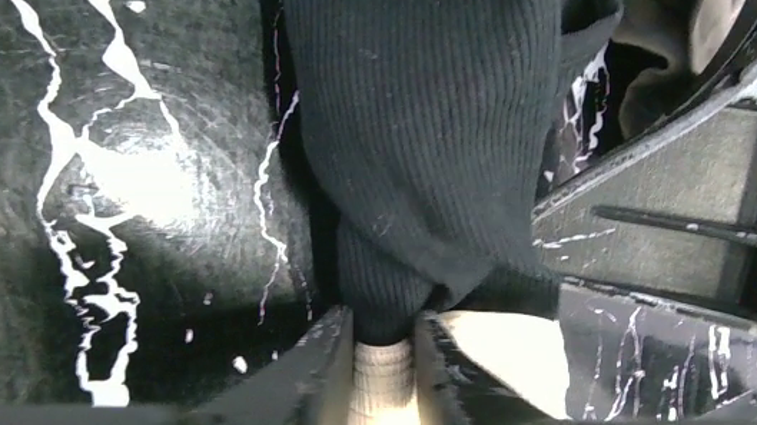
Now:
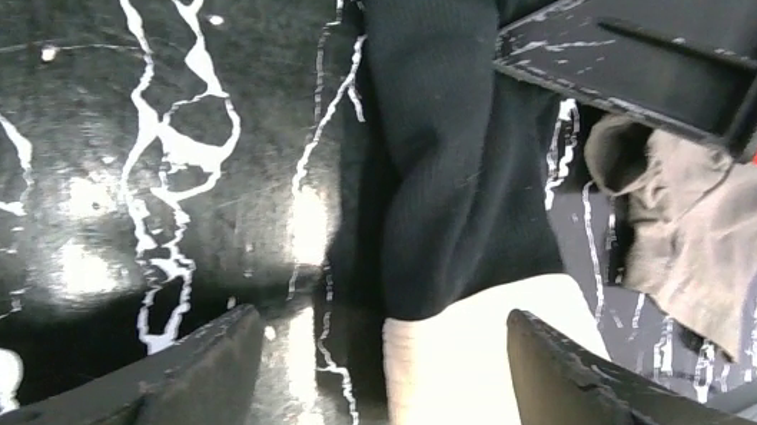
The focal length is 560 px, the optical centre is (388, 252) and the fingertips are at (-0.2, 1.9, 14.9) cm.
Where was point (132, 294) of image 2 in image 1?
[65, 337]
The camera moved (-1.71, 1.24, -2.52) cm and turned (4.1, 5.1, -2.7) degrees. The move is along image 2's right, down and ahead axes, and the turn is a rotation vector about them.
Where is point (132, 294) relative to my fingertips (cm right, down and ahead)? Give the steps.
Match in image 1: (65, 337)
Lens distortion: small
With the camera's turn undone = (65, 337) rotated by (-4.1, -5.1, 2.7) degrees = (-15, 367)
Parallax in x = -15 - 132 = -147 px
Pixels from centre = -15 - 388 = -403 px
Depth = (focal length * move right - pixels from centre * move ahead) / parallax = (560 * (-1.71) - (-403) * (-2.52)) / (-147) = (-957.6 - 1015.56) / (-147) = -1973.16 / (-147) = 13.4 cm
Right of the camera = (x - centre x) * depth / focal length = (132 - 388) * 13.4 / 560 = -6.1 cm
Down from the camera = (y - centre y) * depth / focal length = (294 - 252) * 13.4 / 560 = 1.0 cm
From the fingertips = (right, down, depth) - fingertips = (-6.1, 1.0, 13.4) - (-0.2, 1.9, 14.9) = (-5.9, -0.9, -1.5) cm
Between the fingers? no
